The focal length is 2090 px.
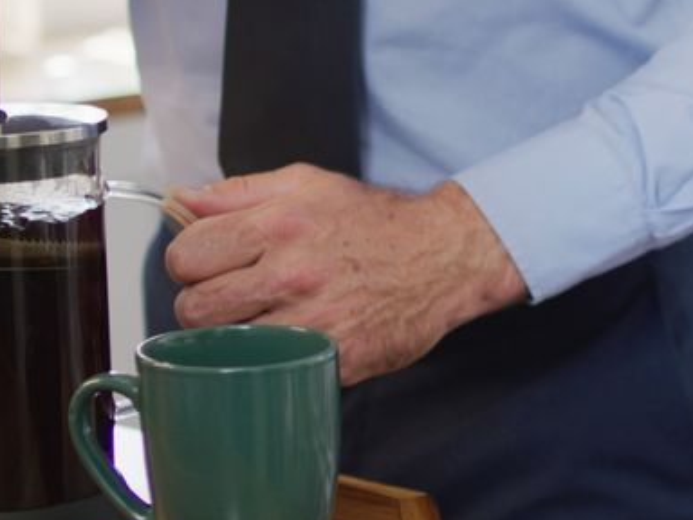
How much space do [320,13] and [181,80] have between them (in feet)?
0.42

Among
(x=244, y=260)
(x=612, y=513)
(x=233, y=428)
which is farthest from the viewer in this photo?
(x=612, y=513)

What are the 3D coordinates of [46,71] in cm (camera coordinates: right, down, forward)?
(-36, -23, 258)

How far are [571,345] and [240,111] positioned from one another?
0.72 ft

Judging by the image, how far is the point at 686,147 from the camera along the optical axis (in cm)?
98

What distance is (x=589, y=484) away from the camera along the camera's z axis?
1096mm

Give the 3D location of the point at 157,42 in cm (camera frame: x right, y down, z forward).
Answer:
(-11, -13, 125)

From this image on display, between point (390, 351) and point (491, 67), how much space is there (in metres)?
0.26

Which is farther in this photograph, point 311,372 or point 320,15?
point 320,15

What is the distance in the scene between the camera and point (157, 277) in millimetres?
1252

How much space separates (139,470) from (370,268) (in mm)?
131

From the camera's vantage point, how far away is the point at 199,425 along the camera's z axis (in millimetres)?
766

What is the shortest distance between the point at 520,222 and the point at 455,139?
0.18 meters

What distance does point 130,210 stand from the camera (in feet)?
7.53

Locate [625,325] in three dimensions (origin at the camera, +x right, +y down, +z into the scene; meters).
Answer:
(0.15, 0.04, 1.12)

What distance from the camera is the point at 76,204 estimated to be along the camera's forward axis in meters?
0.82

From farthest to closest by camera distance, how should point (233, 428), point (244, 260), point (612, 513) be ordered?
point (612, 513) → point (244, 260) → point (233, 428)

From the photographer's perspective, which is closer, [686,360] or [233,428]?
[233,428]

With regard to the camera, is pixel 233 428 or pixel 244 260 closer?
pixel 233 428

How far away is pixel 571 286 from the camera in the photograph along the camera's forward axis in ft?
3.36

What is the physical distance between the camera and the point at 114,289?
2.20 m

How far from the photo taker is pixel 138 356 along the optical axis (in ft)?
2.57

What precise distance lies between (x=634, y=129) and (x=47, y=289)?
306mm
